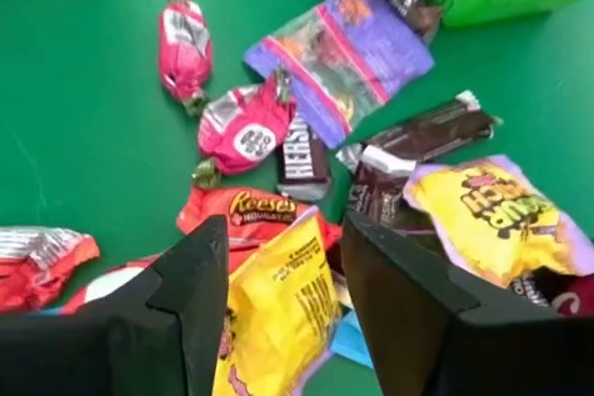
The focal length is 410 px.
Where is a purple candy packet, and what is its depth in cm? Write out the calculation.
Location: (352, 53)
Edges: (303, 14), (378, 106)
Size in the image = sqrt((378 - 303)^2 + (106 - 14)^2) = 119 px
Physical size ≈ 6.6 cm
Distance = focal length * physical size / size in the image = 410 * 6.6 / 119 = 22.7 cm
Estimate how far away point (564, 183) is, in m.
0.225
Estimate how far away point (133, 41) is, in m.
0.224
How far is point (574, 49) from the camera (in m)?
0.256
